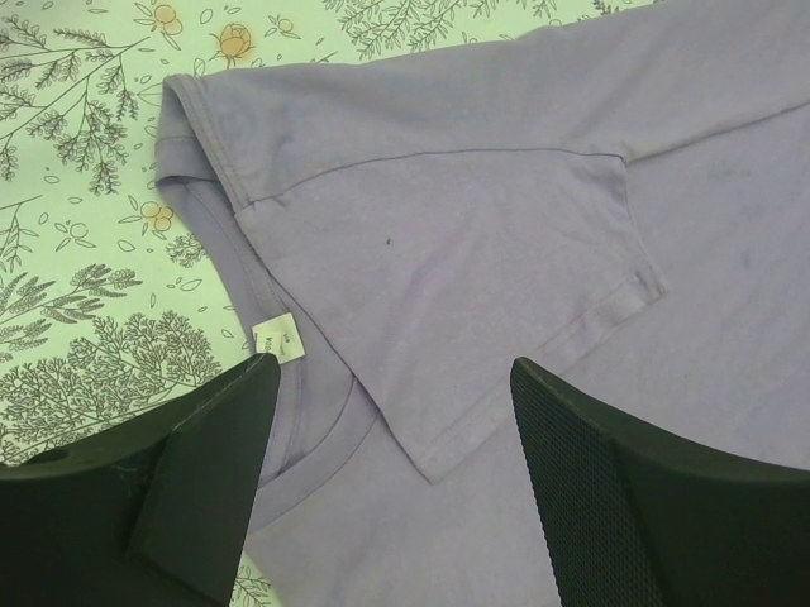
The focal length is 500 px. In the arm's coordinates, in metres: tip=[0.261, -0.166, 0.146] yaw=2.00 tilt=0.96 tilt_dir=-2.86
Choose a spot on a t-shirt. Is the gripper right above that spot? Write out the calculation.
T-shirt: pixel (453, 211)
Going straight down, the gripper lands at: (345, 355)
Error right in the image ≈ 0.061 m
Error up in the image ≈ 0.083 m
Image right, in the arm's axes = (cos(yaw), sin(yaw)) = (cos(2.00), sin(2.00)) = (-0.416, 0.909)
Image up, in the arm's axes = (-sin(yaw), cos(yaw)) = (-0.909, -0.416)
Move = error right × image right + error up × image up = 0.061 × (-0.416, 0.909) + 0.083 × (-0.909, -0.416) = (-0.101, 0.021) m
New position = tip + move = (0.261, -0.166) + (-0.101, 0.021) = (0.160, -0.145) m
Distance to move = √((-0.101)² + 0.021²) = 0.103 m
Lined up (within 0.02 m)? 0.103 ≥ 0.02, so no
